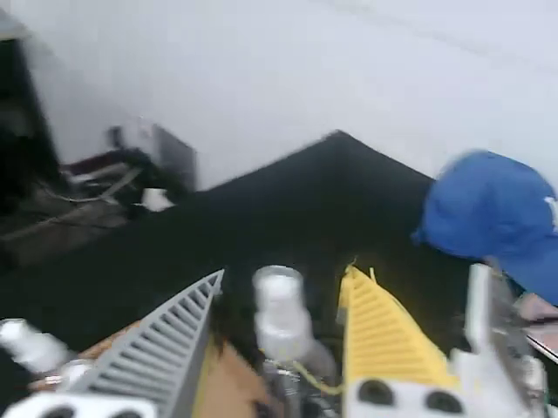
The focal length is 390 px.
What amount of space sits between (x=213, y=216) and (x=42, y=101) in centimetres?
150.1

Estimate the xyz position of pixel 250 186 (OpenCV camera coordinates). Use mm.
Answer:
(-49, -40, 723)

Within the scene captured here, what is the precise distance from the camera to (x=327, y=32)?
0.815 metres

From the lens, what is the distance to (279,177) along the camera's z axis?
75.1cm

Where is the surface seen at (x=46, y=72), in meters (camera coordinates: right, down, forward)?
(-0.981, -0.578, 1.679)

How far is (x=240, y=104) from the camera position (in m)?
1.115

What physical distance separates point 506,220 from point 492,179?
64 mm

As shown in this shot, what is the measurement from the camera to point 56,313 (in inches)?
20.23

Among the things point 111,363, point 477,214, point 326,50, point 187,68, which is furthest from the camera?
point 187,68

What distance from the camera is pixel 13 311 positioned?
1.679ft

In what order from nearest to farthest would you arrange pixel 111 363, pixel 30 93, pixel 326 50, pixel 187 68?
pixel 111 363, pixel 326 50, pixel 187 68, pixel 30 93

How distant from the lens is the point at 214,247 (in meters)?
0.611

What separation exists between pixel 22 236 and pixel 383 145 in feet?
5.051

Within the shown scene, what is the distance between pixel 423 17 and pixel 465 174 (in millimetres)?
281

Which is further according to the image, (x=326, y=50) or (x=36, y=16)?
(x=36, y=16)

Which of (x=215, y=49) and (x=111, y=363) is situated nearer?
(x=111, y=363)

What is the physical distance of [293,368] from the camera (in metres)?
0.247

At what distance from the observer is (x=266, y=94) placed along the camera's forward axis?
1.024 m

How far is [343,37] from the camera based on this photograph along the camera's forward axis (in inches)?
31.37

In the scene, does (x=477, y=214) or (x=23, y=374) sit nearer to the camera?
(x=23, y=374)

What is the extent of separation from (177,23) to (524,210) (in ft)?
3.318

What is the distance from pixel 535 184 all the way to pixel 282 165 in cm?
41.9

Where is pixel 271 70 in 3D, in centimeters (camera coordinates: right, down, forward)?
(-1.4, -34.0, 96.9)
